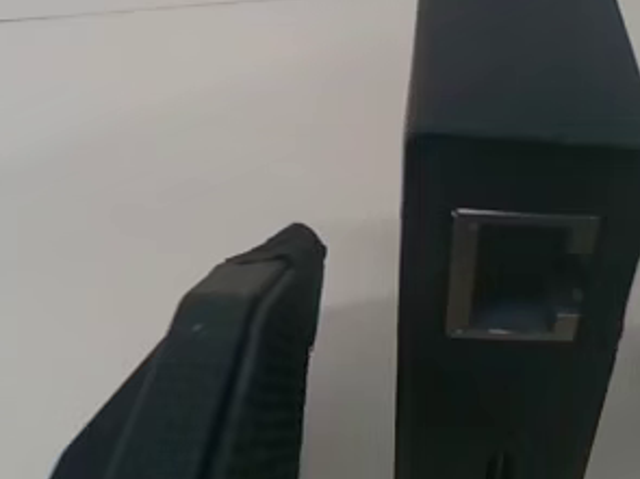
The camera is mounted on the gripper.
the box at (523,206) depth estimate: 0.071m.
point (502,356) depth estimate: 0.080m.
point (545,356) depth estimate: 0.079m.
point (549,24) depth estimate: 0.086m.
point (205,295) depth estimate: 0.081m.
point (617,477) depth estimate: 0.100m.
